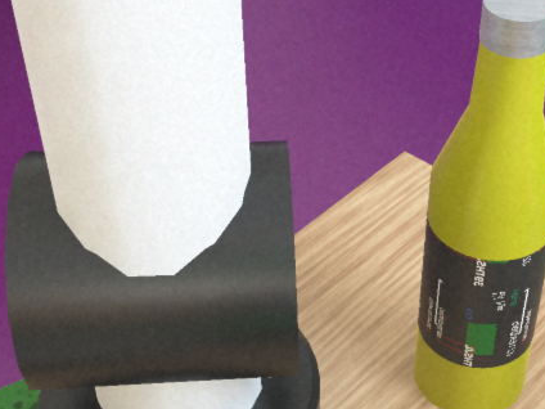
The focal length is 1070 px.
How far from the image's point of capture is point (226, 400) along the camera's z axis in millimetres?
497

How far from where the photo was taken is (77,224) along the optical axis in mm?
424

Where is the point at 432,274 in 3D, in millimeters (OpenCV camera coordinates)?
(77, 34, 509)

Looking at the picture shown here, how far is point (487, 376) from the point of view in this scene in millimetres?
533

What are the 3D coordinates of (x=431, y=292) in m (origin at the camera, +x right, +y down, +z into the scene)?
(0.077, 0.043, 0.517)

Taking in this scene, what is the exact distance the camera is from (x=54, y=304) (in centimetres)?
43.1

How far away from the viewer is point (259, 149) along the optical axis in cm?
46.4

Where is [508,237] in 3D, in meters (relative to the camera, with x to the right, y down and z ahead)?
(0.105, 0.015, 0.469)

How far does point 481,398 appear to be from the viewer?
21.42 inches

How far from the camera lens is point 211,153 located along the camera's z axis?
0.40 metres

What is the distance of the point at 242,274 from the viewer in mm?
430

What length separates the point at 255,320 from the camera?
435 millimetres
